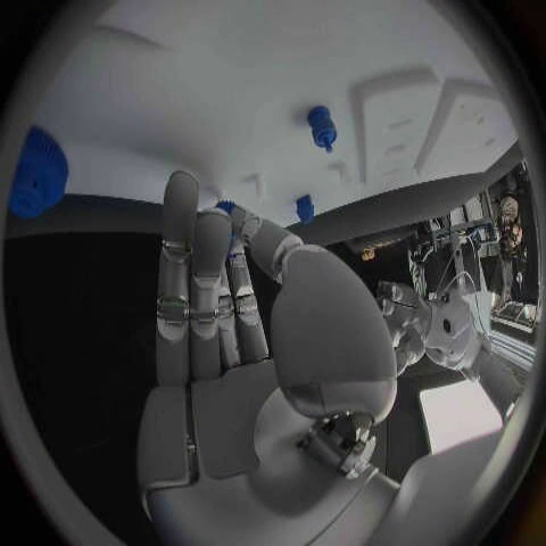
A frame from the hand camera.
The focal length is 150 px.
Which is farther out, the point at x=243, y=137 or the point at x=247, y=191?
Between the point at x=243, y=137 and the point at x=247, y=191, the one lying at greater depth is the point at x=247, y=191.
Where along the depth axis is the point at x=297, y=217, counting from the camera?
The image puts the point at x=297, y=217 at a depth of 23.3 cm.
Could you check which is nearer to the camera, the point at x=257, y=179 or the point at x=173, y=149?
Of the two, the point at x=257, y=179 and the point at x=173, y=149, the one nearest the camera is the point at x=173, y=149.
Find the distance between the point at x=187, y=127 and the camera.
From the lens, the point at x=187, y=127 is about 6.1 cm away.
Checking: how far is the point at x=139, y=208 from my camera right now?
The point at x=139, y=208 appears at a camera distance of 12.3 cm.
